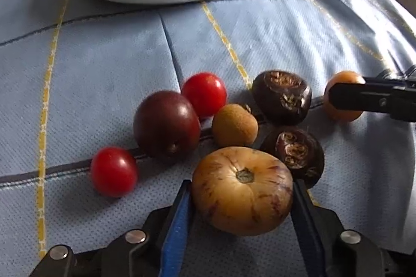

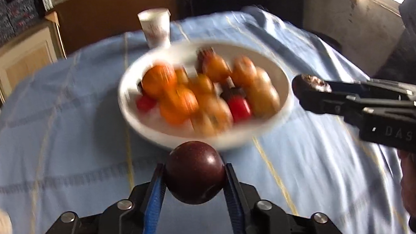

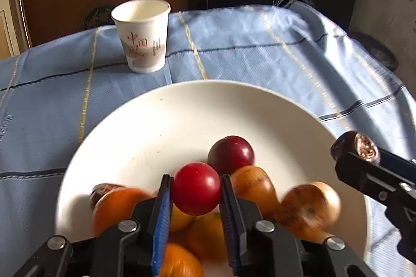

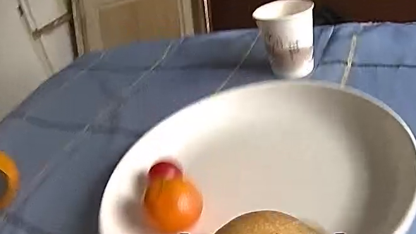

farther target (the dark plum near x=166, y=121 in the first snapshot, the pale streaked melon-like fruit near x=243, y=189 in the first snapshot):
The dark plum
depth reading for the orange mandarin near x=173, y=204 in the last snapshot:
276 millimeters
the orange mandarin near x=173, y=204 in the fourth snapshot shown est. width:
44 millimeters
